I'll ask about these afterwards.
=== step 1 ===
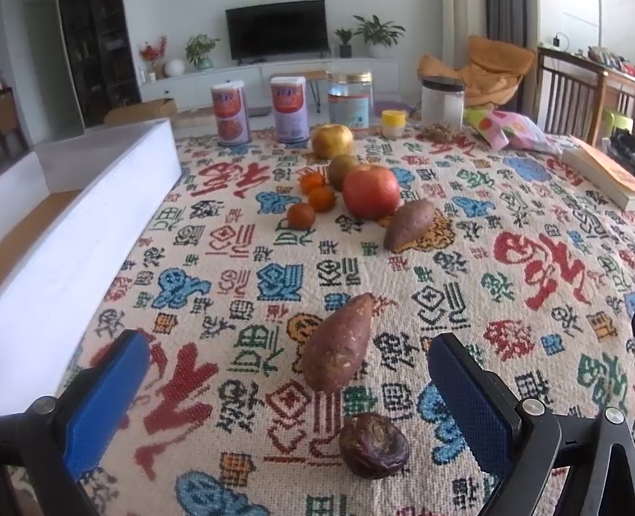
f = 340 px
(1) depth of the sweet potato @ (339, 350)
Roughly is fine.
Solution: Depth: 0.21 m.
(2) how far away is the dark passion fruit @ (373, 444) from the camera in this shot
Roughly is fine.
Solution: 0.17 m.
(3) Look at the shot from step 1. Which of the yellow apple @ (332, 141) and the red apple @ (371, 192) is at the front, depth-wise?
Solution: The red apple sits closer.
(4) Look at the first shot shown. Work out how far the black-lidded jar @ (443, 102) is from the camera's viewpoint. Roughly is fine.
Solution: Close to 0.54 m.
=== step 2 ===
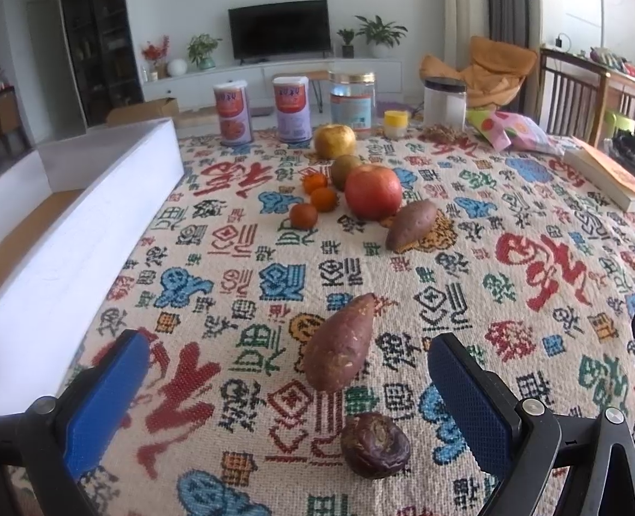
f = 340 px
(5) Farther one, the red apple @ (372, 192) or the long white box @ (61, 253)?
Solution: The red apple, by depth.
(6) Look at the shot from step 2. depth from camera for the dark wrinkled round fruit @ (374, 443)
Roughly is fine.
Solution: The depth is 0.17 m.
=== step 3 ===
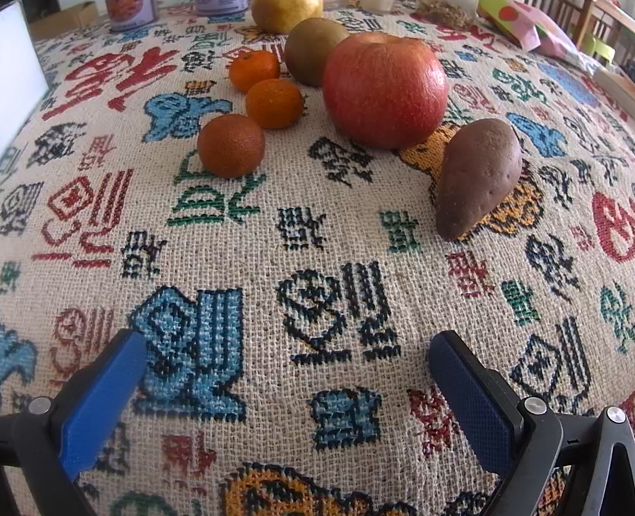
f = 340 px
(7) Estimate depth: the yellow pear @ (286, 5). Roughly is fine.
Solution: Somewhere near 0.23 m.
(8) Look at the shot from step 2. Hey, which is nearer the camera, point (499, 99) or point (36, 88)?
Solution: It looks like point (499, 99) is nearer.
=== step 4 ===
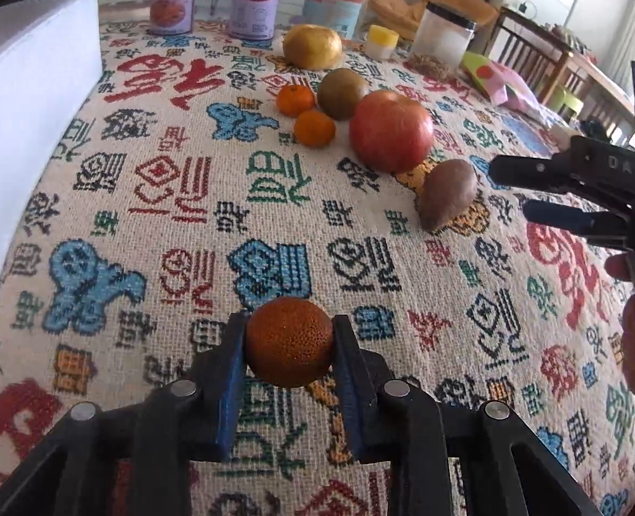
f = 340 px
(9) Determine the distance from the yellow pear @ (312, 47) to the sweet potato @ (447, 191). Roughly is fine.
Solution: Roughly 0.23 m in a straight line.
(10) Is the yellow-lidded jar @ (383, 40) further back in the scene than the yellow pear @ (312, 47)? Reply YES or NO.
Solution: YES
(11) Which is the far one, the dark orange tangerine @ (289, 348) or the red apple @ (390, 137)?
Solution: The red apple, it's more distant.
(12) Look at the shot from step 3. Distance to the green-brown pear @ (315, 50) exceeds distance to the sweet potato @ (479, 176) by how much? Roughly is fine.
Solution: 0.05 m.
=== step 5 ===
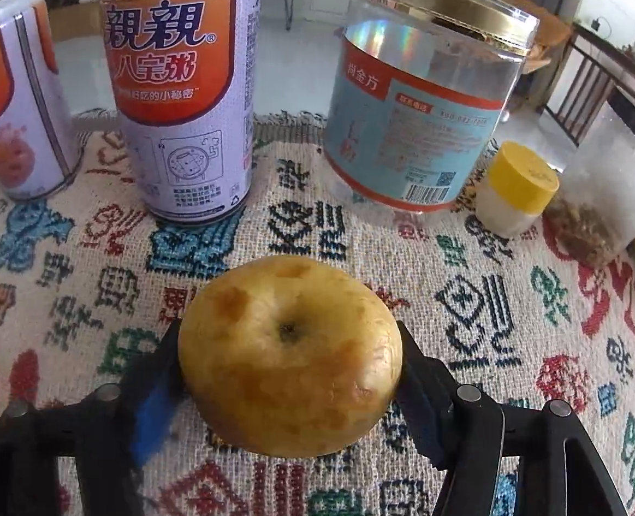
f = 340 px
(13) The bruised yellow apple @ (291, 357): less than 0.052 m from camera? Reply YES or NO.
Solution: NO
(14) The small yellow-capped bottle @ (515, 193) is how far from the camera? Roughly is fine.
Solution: It's about 0.17 m away.
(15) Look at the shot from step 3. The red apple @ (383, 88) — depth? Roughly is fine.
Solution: Estimated at 0.14 m.
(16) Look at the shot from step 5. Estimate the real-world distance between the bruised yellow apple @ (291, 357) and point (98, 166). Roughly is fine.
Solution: That's roughly 0.18 m.
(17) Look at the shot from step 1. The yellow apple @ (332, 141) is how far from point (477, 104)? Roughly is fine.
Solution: My estimate is 1.63 m.
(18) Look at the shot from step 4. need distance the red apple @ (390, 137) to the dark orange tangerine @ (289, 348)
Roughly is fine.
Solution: About 0.18 m.
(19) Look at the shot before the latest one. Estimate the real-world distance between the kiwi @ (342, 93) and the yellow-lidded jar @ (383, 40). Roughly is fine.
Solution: approx 0.24 m
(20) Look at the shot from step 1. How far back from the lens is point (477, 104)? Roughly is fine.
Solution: Around 1.66 m.
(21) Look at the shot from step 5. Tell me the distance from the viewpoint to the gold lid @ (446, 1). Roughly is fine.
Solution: The depth is 0.09 m.
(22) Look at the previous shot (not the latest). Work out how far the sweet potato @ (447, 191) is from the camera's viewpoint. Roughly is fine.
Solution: 0.22 m from the camera.
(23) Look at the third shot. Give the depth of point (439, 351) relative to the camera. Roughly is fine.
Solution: 0.10 m or so.
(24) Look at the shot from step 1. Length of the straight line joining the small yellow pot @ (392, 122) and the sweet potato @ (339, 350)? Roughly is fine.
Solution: Just about 0.49 m.
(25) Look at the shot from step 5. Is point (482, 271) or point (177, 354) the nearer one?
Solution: Point (177, 354) is nearer.
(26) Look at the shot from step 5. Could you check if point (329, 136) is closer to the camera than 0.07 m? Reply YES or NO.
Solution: NO
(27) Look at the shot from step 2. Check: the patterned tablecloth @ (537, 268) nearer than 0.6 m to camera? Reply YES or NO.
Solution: YES
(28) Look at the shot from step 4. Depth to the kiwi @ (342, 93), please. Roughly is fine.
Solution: It's roughly 0.27 m from the lens.
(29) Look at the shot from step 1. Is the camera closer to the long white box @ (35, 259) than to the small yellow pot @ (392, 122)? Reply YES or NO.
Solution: YES
